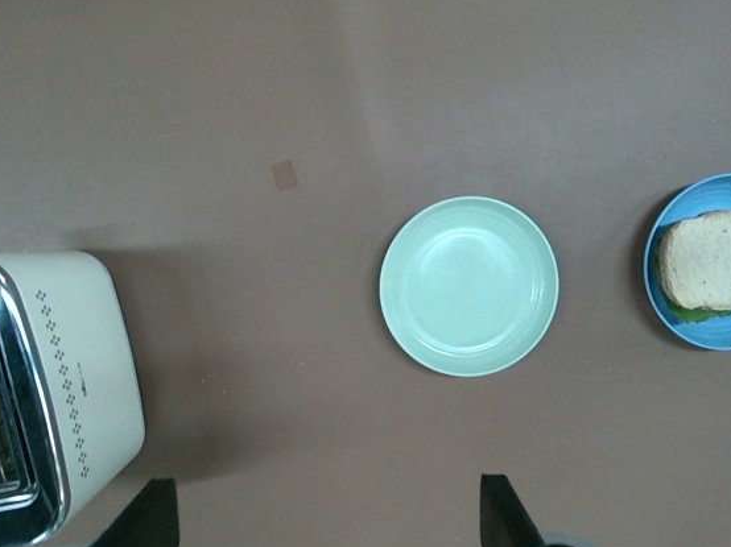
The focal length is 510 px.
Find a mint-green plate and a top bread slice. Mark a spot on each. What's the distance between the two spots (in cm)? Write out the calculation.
Mint-green plate: at (470, 278), depth ≈ 58.3 cm
Top bread slice: at (719, 256), depth ≈ 53.2 cm
Gap in the image plane ≈ 25.3 cm
Depth gap = 58.3 - 53.2 = 5.1 cm
Straight-line distance = sqrt(gap in the image plane^2 + depth gap^2) = sqrt(25.3^2 + 5.1^2) = 25.8 cm
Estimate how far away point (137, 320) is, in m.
0.584
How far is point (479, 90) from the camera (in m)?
0.568
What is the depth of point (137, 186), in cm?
56.9
